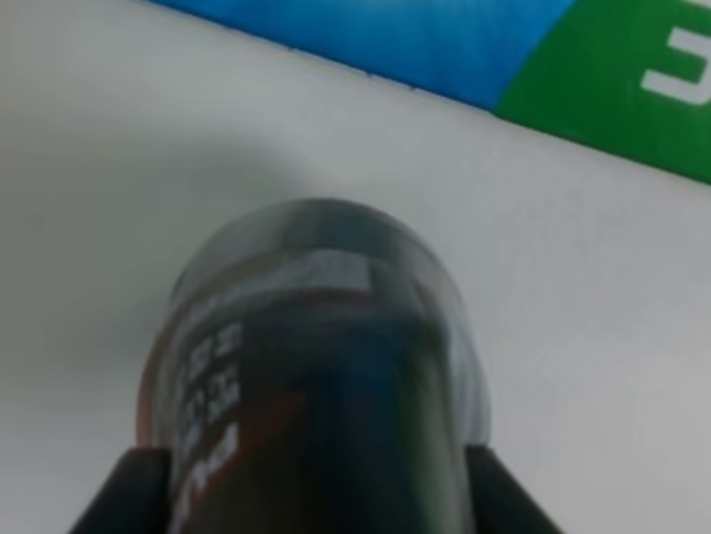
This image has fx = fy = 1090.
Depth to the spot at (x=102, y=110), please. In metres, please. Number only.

0.206

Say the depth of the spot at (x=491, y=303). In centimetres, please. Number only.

21.3

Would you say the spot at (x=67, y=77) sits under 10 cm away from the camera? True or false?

False.

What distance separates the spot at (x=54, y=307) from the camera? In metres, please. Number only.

0.218

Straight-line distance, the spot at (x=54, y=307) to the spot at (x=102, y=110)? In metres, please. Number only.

0.042

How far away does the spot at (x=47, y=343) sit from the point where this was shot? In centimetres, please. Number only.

22.0

